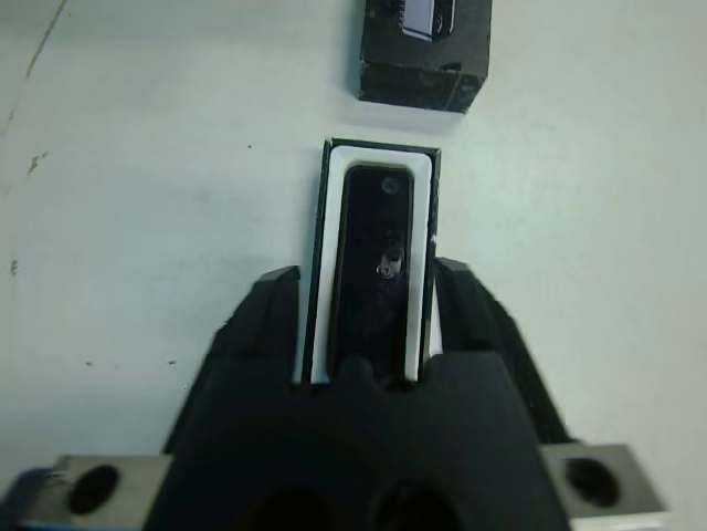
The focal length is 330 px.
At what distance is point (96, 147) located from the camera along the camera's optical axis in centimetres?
15.2

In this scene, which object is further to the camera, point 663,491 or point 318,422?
point 663,491

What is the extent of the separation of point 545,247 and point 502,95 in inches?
3.09

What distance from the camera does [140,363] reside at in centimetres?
14.6

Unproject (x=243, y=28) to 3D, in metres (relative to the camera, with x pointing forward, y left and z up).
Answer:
(0.159, 0.059, 0.125)

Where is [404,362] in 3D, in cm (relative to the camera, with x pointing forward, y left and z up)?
(12.9, -1.6, -3.1)

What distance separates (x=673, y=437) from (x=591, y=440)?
4.3 cm

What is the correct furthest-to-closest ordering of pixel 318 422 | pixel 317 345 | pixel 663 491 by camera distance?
pixel 663 491 → pixel 317 345 → pixel 318 422

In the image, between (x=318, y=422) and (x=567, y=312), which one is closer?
(x=318, y=422)

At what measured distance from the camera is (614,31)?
0.552 ft

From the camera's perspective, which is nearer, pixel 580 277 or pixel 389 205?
pixel 389 205

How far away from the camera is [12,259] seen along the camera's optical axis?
14.6cm

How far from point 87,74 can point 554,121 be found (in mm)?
230

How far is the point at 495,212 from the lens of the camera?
15.8 cm

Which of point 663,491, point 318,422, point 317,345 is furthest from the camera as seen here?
point 663,491

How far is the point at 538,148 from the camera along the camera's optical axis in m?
0.16

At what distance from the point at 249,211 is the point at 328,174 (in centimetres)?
4.5

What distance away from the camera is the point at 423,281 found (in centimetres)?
13.2

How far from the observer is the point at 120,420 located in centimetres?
14.3

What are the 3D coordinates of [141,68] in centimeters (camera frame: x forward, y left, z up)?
(15.5, 10.8, 10.4)

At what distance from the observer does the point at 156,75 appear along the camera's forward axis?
0.509 ft

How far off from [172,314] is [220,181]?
0.07 metres

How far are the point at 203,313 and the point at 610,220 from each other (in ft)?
0.65
